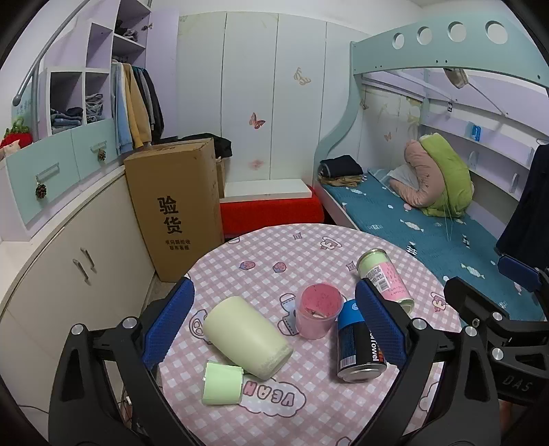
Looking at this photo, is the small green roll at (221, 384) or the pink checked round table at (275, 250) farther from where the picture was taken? pink checked round table
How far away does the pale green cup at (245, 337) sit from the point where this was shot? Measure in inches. 8.6
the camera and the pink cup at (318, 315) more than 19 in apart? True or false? False.
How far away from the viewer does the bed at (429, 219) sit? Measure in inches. 45.4
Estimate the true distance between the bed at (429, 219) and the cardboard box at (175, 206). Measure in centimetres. 156.8
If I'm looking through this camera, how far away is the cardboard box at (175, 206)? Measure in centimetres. 98.6
